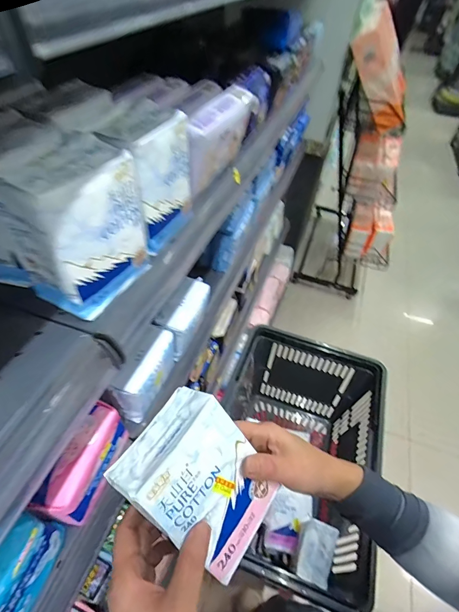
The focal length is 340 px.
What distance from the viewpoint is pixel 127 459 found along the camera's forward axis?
259mm

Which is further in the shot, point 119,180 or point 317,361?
point 317,361

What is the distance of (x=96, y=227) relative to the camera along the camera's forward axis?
0.908 feet

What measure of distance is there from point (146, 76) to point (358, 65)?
109.4 centimetres

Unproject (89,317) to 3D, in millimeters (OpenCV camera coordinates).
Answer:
(-130, 11, 312)

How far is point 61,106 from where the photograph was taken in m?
0.338

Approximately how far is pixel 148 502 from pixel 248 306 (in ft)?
2.918

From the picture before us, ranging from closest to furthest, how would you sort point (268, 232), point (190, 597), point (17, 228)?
point (190, 597), point (17, 228), point (268, 232)

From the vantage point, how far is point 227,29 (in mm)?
763

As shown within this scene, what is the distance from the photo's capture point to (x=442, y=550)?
12.33 inches

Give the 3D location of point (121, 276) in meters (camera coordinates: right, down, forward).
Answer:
(-0.104, -0.028, 0.327)

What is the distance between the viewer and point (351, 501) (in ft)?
1.103

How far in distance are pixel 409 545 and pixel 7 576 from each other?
37.5 cm

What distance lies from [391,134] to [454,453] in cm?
128.6

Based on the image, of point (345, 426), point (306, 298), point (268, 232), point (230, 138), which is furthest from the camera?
point (306, 298)

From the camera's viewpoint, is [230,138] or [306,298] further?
[306,298]

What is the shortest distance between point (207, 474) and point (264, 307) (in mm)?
1073

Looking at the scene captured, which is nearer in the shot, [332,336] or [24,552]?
[24,552]

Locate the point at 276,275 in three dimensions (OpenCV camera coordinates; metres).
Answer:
(0.199, -0.129, 1.428)

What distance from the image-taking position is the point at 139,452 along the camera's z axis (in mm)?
262

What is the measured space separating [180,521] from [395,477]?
4.489ft

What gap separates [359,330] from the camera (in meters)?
1.884

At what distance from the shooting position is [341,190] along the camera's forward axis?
1601 mm
